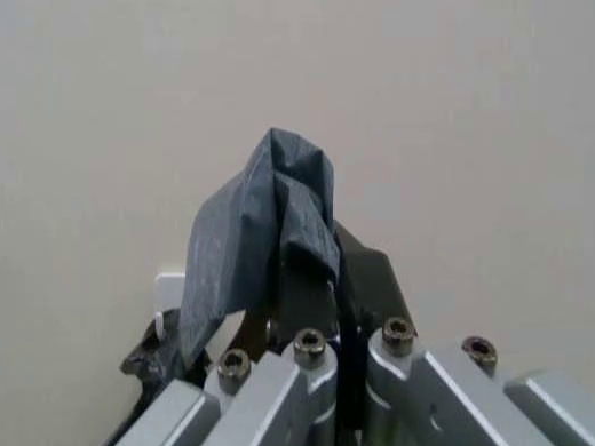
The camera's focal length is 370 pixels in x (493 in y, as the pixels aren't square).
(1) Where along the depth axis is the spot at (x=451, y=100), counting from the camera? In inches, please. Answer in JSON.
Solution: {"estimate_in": 13.7}
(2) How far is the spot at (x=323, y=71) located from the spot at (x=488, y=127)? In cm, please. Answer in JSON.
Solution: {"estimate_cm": 15.6}
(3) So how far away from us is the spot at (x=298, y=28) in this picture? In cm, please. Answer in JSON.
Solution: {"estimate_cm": 37.5}
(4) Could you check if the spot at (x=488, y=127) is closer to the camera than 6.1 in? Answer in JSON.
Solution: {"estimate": false}
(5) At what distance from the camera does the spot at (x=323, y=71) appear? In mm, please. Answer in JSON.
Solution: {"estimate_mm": 368}
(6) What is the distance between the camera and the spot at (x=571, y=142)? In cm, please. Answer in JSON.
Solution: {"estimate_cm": 32.9}
